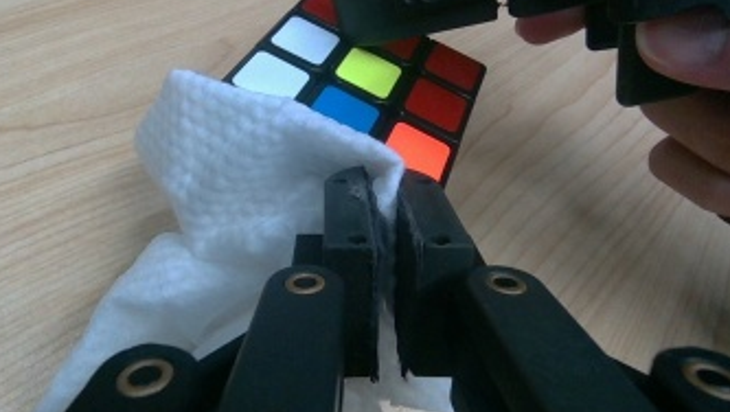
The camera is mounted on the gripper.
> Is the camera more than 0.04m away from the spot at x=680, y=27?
Yes
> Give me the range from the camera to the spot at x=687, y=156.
The depth is 14.6cm.
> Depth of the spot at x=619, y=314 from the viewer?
Its depth is about 17.8cm.
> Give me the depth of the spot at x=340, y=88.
About 11.8cm from the camera.
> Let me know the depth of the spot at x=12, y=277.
I'd say 11.9cm.
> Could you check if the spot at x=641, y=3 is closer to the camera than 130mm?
Yes
